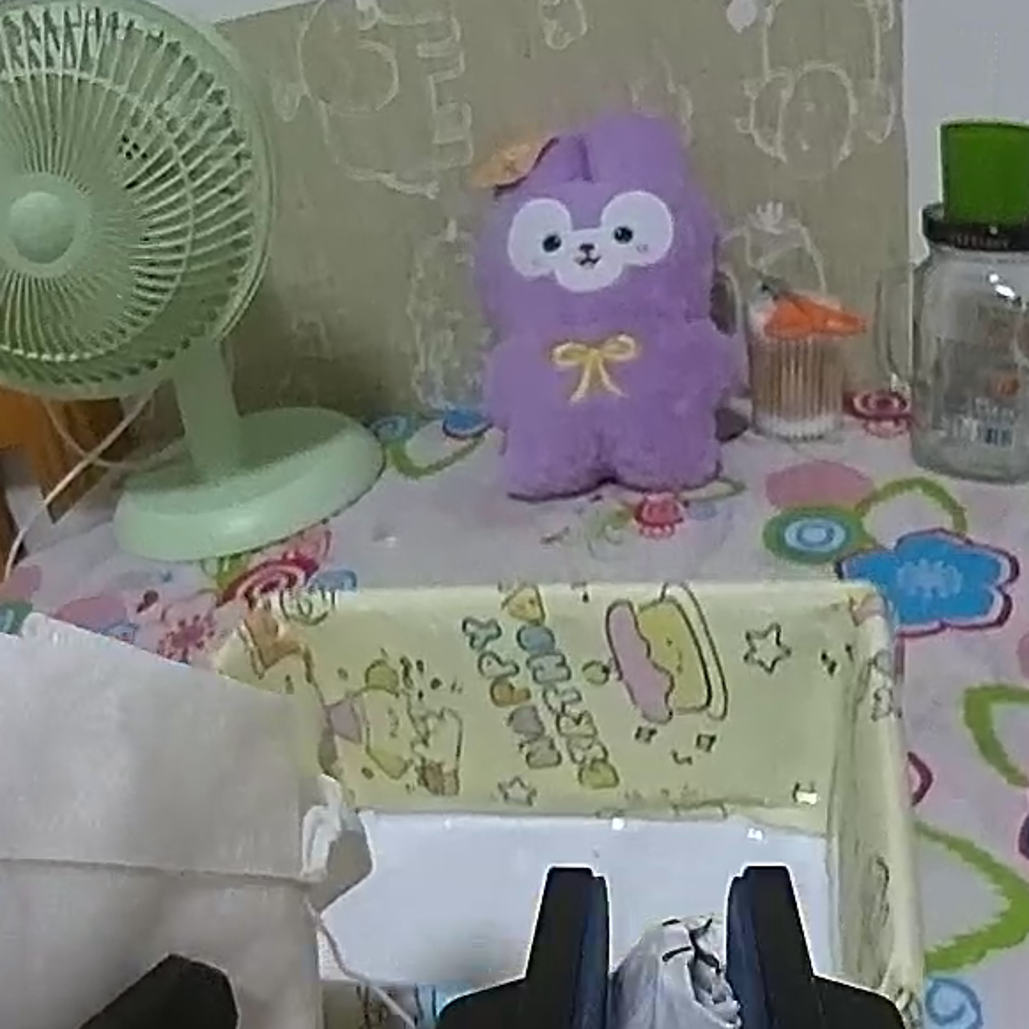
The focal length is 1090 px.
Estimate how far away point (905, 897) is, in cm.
21.6
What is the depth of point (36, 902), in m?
0.117
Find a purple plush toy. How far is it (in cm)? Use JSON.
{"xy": [604, 376], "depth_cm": 56.4}
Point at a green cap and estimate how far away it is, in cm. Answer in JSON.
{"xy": [989, 153], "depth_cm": 48.5}
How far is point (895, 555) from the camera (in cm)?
51.6
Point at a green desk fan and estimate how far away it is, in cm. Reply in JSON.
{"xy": [73, 153], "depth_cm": 41.6}
